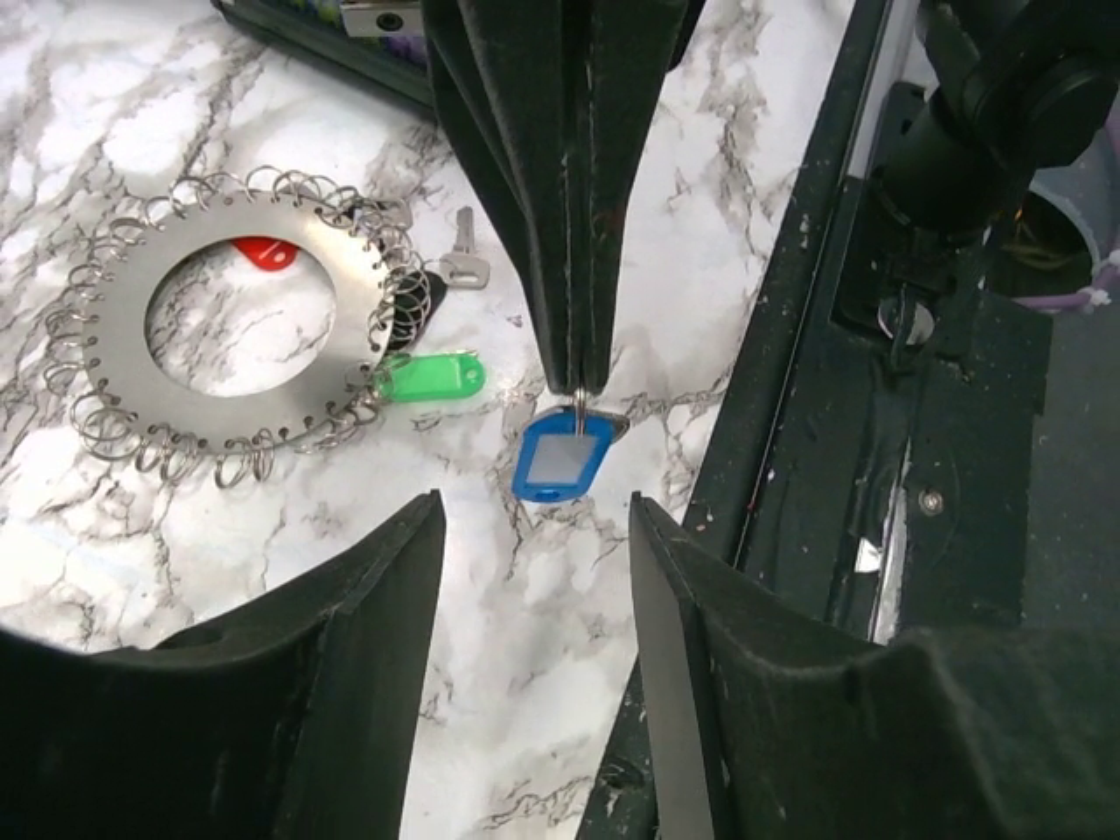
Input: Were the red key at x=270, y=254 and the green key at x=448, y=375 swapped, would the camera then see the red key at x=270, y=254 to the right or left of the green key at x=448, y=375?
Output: Right
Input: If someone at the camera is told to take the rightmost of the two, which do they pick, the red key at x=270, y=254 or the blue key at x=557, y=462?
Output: The blue key
